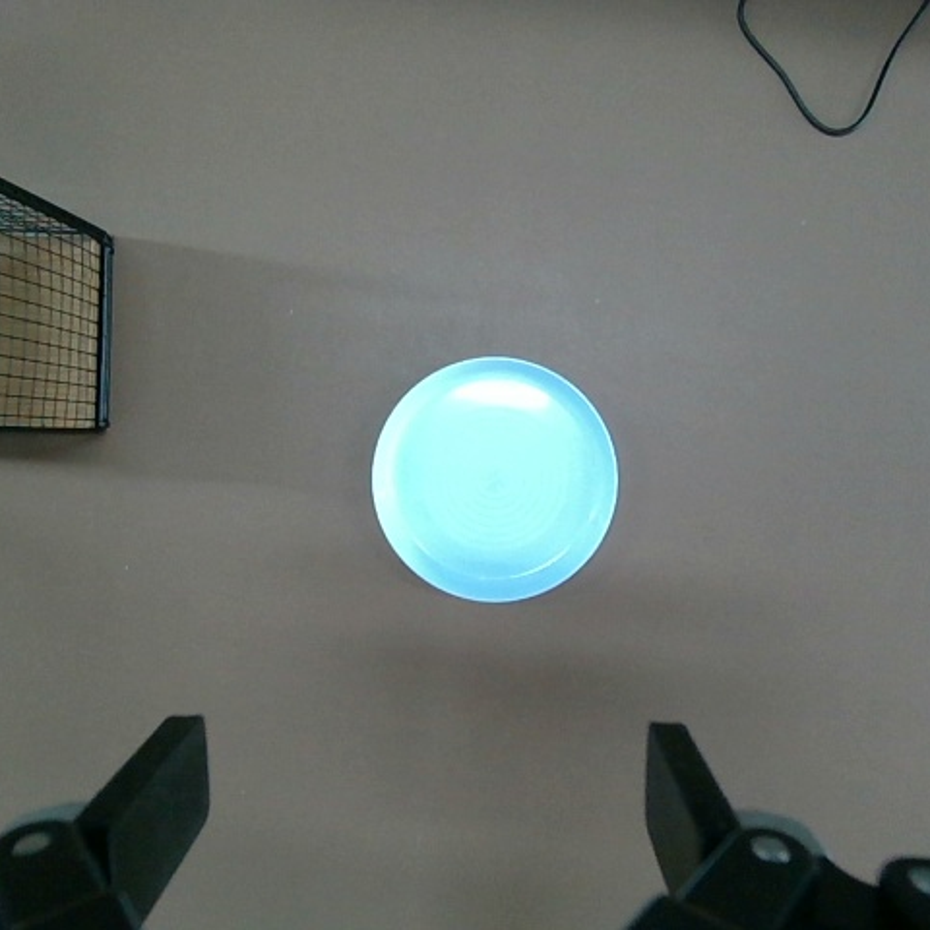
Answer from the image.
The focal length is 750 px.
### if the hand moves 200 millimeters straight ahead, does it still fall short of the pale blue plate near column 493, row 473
yes

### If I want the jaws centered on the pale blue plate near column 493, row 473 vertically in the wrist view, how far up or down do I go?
Roughly 7 millimeters up.

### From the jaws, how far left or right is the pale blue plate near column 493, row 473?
From here, 22 millimeters right.

